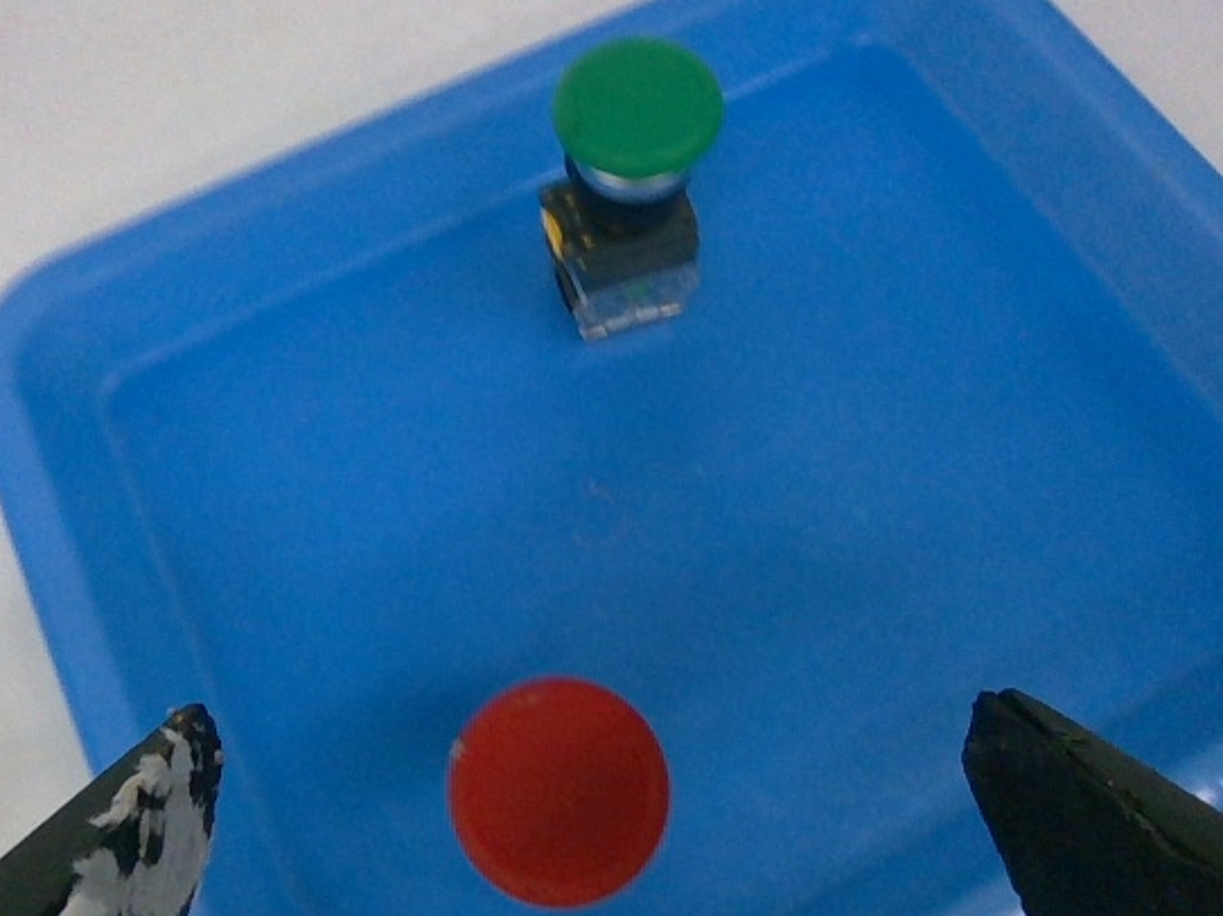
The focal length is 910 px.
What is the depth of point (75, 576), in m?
0.22
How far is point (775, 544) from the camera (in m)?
0.25
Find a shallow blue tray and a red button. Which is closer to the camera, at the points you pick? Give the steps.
Shallow blue tray: pixel (344, 483), depth ≈ 26.0 cm
Red button: pixel (560, 793), depth ≈ 15.9 cm
Depths: 15.9 < 26.0
Closer: red button
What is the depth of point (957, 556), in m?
0.25
